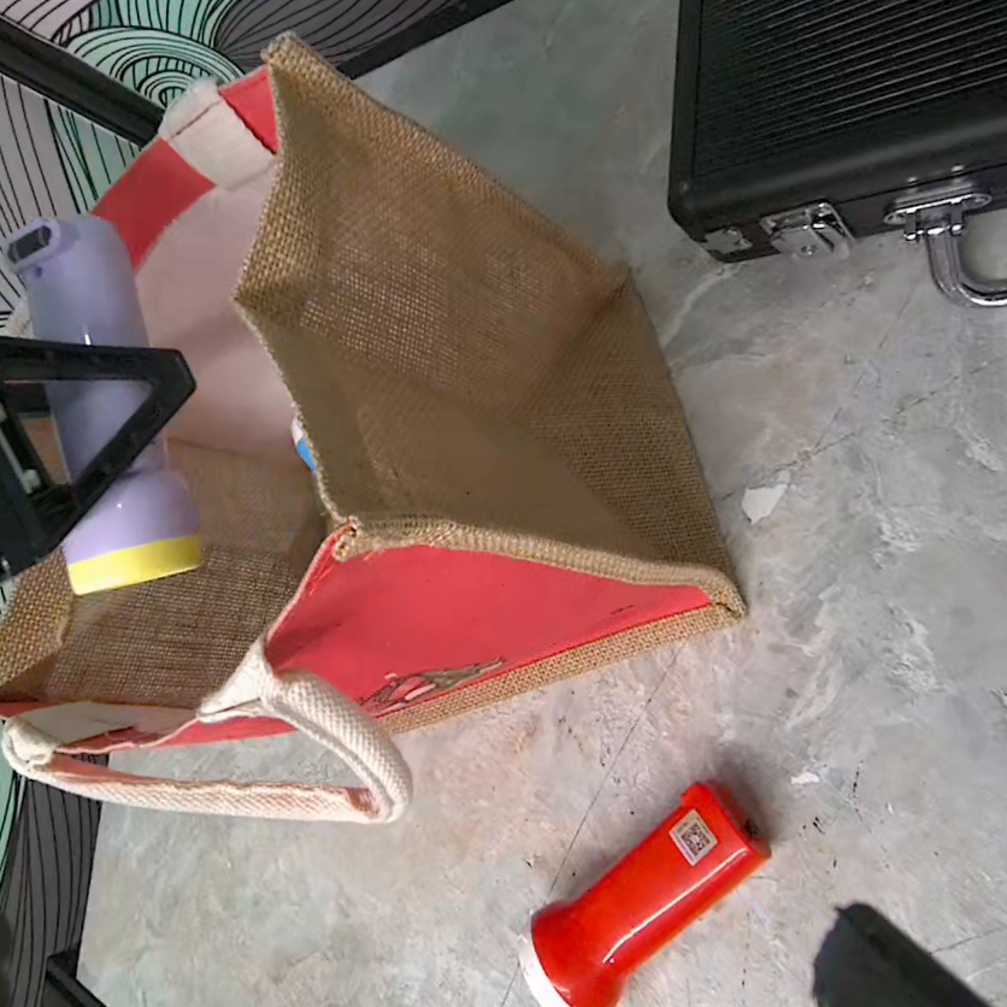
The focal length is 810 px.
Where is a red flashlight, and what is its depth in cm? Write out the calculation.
Position in the image: (595, 937)
Opposite edges: (537, 1000), (732, 807)
Apparent size = √((732 - 537)² + (1000 - 807)²) = 274 px
Actual size ≈ 11.8 cm
Depth = focal length × actual size / apparent size = 810 × 11.8 / 274 = 34.9 cm
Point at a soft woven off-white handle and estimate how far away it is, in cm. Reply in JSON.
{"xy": [258, 692], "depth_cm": 24.0}
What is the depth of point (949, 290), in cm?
33.6
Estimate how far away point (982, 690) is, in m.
0.31
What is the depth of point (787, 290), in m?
0.38
